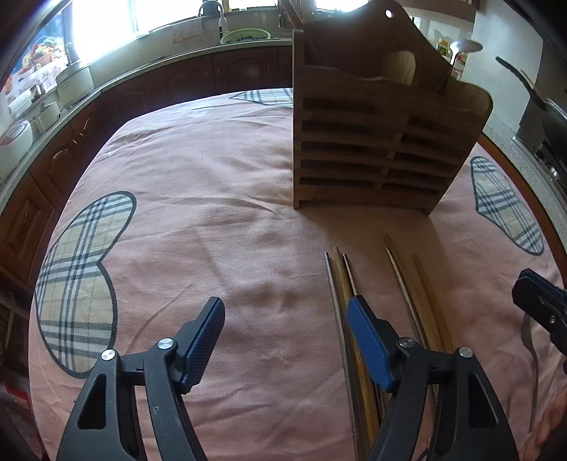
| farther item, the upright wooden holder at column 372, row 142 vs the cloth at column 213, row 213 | the cloth |
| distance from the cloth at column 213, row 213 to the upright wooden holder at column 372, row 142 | 15.2 cm |
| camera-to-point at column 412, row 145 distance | 14.5 cm |
